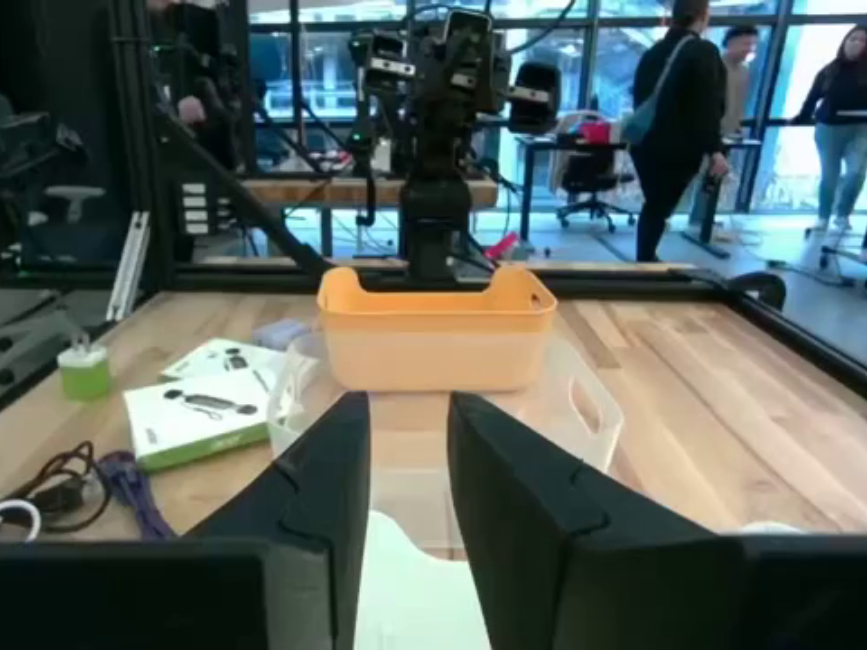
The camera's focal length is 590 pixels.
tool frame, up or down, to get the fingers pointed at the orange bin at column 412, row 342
down
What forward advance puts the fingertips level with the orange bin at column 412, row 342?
0.350 m
